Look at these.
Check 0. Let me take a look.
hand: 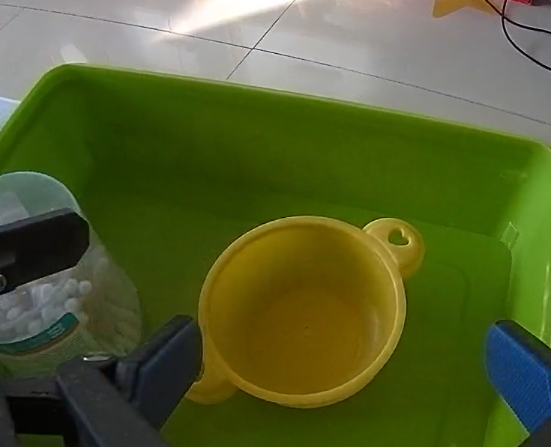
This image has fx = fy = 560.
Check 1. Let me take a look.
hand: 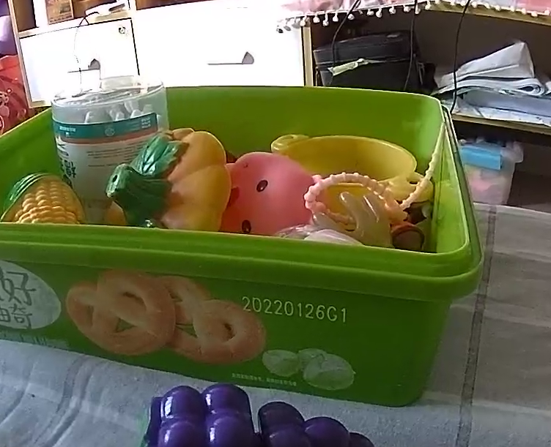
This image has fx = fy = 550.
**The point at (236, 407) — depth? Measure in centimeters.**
12.4

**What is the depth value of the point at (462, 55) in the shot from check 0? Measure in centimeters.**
83.3

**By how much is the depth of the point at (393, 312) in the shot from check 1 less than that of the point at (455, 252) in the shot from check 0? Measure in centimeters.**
8.5

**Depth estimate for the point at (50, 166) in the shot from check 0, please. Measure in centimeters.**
28.1

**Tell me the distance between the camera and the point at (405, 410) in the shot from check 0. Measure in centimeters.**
22.0

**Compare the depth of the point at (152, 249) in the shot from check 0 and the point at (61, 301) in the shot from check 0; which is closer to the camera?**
point at (61, 301) in the shot from check 0

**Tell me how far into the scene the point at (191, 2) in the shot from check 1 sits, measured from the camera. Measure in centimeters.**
114.9

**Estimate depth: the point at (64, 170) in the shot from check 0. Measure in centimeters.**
29.0

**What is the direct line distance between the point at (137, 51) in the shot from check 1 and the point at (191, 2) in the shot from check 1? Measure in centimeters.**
17.6

